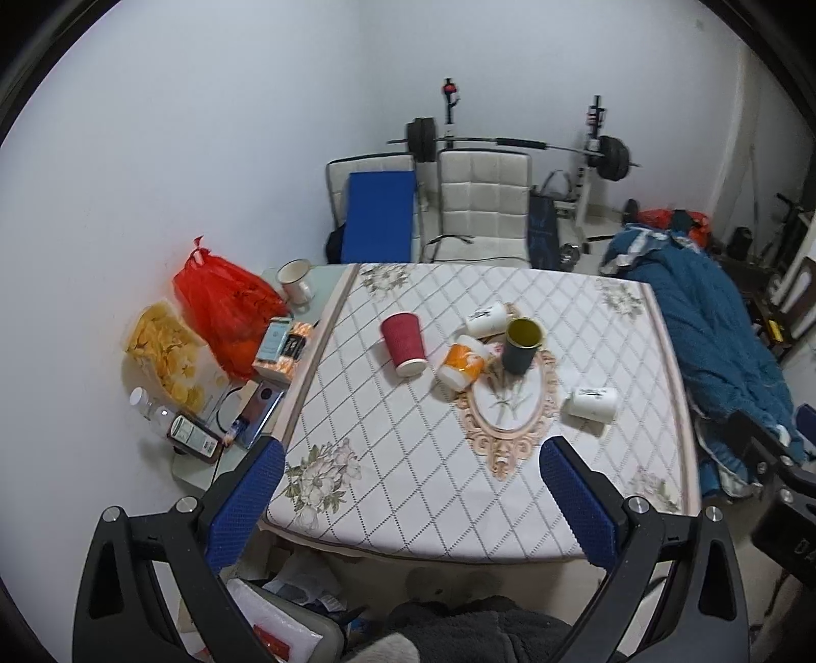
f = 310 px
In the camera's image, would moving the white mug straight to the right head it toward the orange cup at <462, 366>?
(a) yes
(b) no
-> a
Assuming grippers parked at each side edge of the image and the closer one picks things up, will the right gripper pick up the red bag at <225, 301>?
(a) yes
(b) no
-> b
